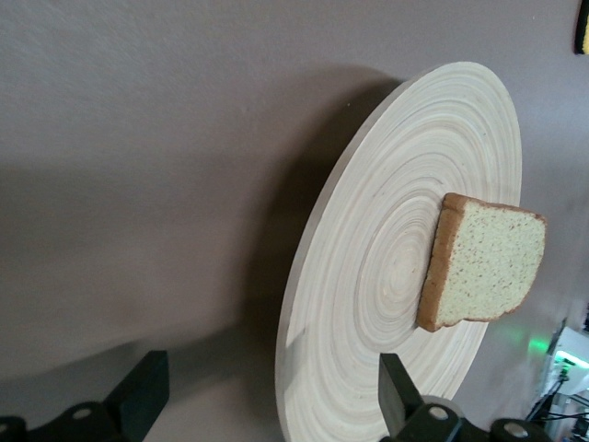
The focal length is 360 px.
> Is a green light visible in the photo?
Yes, it is.
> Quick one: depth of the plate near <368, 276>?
9.6 inches
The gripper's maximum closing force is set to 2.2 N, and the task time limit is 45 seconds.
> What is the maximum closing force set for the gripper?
The maximum closing force is set to 2.2 N.
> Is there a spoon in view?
No, there is no spoon in view.
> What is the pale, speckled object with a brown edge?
A slice of bread.
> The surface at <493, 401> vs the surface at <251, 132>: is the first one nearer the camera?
no
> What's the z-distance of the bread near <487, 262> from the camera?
12.3 inches
